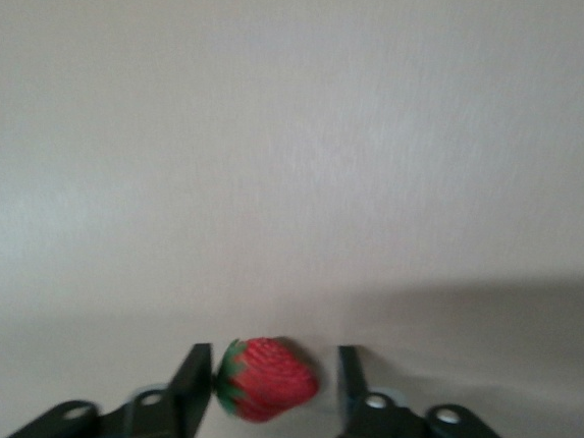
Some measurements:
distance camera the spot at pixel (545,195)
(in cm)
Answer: approximately 13.4 cm
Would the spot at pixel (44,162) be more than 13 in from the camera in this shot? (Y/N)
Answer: N
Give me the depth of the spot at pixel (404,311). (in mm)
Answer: approximately 153 mm
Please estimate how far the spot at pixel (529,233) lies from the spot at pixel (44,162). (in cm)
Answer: approximately 25.0 cm
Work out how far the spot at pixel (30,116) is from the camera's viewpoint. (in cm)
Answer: approximately 23.7 cm
